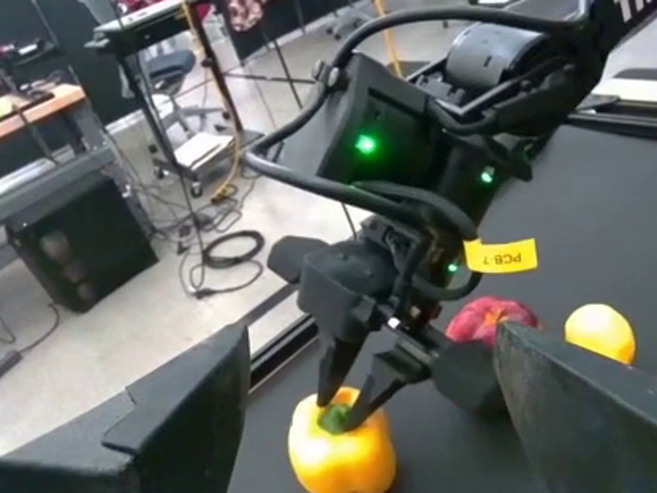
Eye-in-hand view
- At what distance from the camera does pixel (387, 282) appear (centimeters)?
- The camera is 29 cm from pixel (387, 282).
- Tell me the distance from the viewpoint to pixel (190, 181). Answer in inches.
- It's about 123 in away.
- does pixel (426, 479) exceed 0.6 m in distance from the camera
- nope
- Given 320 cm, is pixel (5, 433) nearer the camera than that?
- yep
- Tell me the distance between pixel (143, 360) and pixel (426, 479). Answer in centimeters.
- They're about 179 cm apart.
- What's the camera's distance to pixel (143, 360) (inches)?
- Estimated at 78 in.
